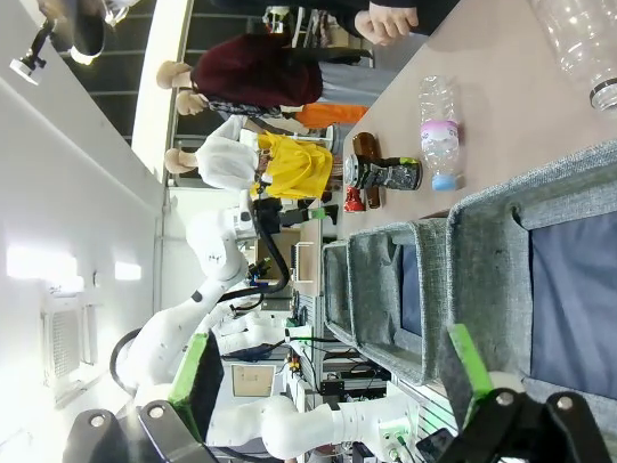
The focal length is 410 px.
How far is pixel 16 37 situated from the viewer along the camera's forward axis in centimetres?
187.8

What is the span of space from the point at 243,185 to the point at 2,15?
1934mm

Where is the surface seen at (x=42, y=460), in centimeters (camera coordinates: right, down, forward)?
(-171.3, 145.9, 197.0)

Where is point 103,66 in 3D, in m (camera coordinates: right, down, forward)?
(-3.151, -2.510, 5.445)

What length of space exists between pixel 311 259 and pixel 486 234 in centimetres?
213.0

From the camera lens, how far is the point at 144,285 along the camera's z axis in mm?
4902

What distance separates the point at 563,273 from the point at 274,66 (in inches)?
76.51

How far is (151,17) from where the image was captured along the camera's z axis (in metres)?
5.39

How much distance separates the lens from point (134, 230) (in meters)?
4.56

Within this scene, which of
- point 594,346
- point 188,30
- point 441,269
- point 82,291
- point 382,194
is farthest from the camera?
point 188,30

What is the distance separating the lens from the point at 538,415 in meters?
0.09

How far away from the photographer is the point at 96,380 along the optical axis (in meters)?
3.10

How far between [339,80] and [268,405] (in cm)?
169.5

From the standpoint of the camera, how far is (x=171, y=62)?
2.09m

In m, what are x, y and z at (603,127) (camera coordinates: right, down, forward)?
(0.260, -0.093, 0.292)

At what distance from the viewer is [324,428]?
3.144ft

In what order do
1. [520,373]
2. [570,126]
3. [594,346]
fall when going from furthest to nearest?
[520,373]
[570,126]
[594,346]

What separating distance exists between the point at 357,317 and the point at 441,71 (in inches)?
18.18

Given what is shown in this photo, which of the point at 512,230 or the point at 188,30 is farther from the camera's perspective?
the point at 188,30

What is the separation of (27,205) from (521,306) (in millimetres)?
2769

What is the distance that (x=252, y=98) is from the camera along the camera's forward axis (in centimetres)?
204.9

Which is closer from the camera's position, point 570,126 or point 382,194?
point 570,126

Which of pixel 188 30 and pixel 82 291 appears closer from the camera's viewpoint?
pixel 82 291
